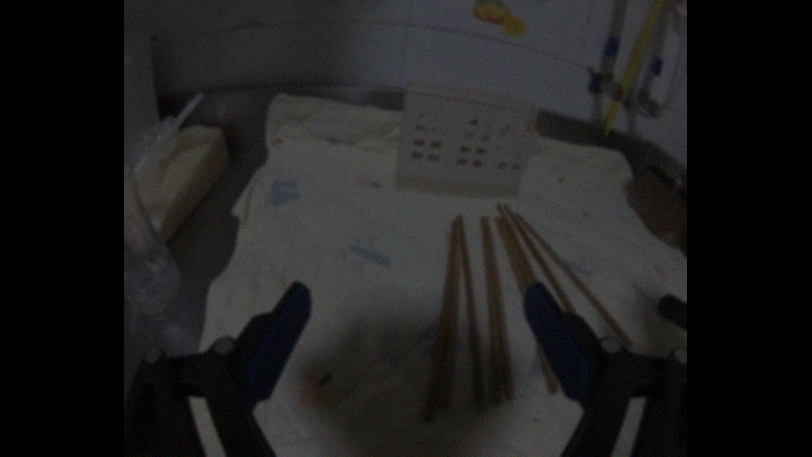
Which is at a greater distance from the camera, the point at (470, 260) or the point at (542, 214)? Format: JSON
{"estimate": "point at (542, 214)"}
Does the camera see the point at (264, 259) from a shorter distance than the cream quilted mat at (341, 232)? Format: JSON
{"estimate": true}
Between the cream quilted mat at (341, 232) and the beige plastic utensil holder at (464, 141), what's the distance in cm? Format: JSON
{"estimate_cm": 19.2}
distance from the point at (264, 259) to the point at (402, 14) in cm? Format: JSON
{"estimate_cm": 39.4}
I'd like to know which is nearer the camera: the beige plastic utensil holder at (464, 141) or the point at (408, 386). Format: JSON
{"estimate": "point at (408, 386)"}
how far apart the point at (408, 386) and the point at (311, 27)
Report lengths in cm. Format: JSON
{"estimate_cm": 48.3}
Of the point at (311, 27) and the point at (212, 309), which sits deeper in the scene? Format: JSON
{"estimate": "point at (311, 27)"}
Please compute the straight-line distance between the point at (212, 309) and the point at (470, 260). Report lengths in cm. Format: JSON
{"estimate_cm": 27.1}
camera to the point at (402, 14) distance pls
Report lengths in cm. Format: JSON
{"estimate_cm": 35.2}
